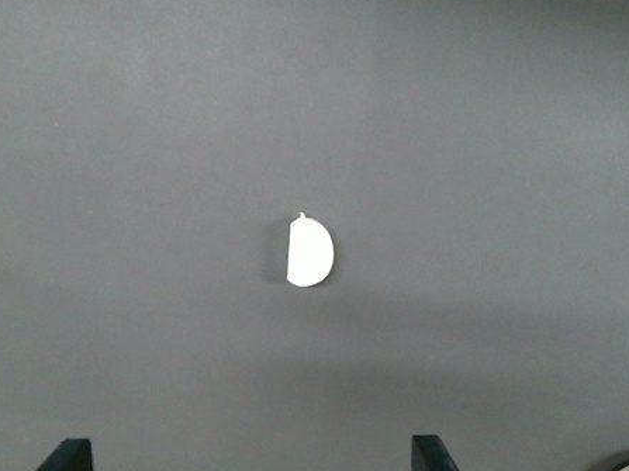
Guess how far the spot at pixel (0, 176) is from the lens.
50.8cm
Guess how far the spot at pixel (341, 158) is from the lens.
52.6cm
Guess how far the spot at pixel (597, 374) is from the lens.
57.4cm
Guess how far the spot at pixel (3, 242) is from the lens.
51.7cm
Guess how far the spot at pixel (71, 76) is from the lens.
49.9cm
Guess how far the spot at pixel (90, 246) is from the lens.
52.3cm
